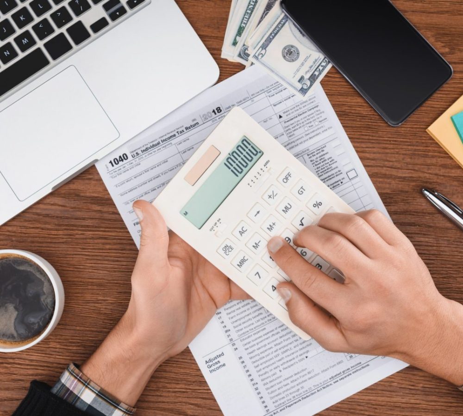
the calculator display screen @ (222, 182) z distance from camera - 20.0in
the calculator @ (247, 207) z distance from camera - 20.1in
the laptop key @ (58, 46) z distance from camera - 20.4in
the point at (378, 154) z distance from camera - 21.8in
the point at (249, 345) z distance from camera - 21.9in
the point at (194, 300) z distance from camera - 21.8in
